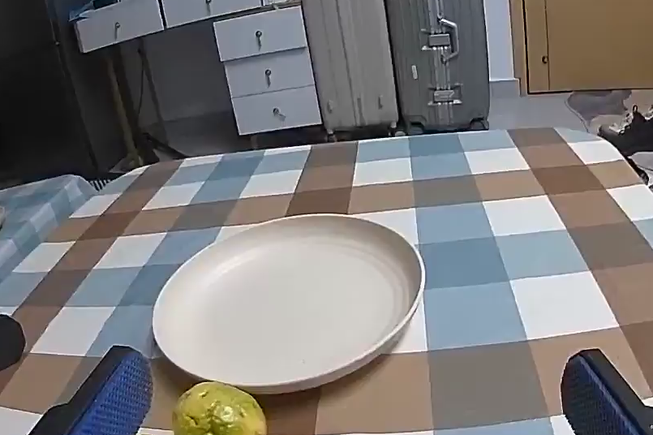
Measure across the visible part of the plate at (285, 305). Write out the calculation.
True size ≈ 19.6 cm
Edges: (153, 333), (424, 275)
Size in pixels = √((424 − 153)² + (333 − 275)²) = 277 px
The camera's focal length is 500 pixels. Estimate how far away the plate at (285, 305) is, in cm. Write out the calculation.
Distance = focal length × true size / size in pixels = 500 × 19.6 / 277 = 35.4 cm
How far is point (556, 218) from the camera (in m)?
0.43
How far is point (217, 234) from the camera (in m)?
0.49
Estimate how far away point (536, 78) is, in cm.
225.6
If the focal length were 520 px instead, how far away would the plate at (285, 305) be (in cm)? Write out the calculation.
Distance = focal length × true size / size in pixels = 520 × 19.6 / 277 = 36.8 cm
